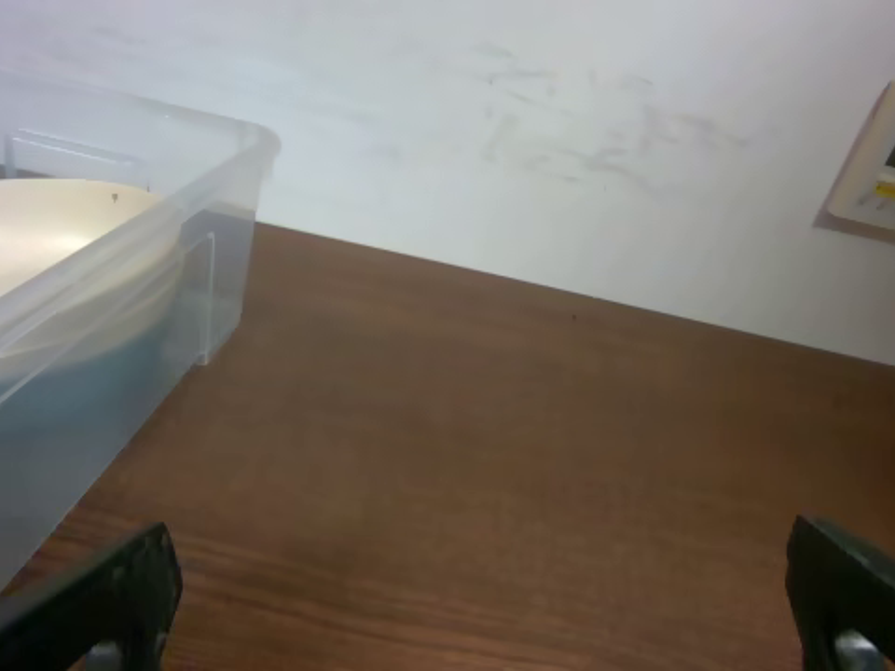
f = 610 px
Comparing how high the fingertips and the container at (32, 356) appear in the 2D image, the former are lower.
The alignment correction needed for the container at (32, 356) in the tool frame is 155 mm left and 25 mm down.
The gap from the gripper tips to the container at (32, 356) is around 196 mm.
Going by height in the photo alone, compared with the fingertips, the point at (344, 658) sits lower.
